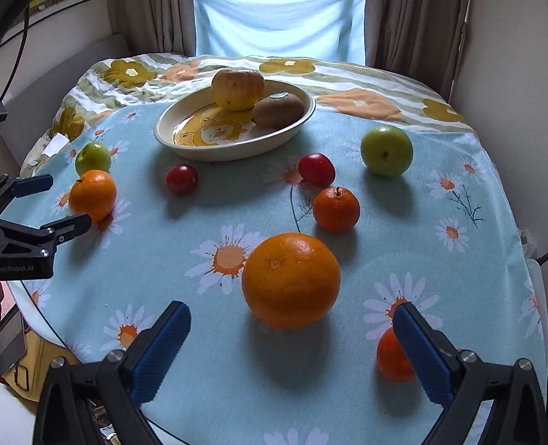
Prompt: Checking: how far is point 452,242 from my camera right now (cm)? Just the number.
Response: 17.6

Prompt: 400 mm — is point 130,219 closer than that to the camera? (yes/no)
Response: Yes

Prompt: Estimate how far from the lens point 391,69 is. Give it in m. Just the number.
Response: 1.073

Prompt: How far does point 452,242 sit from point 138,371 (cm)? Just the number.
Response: 24.1

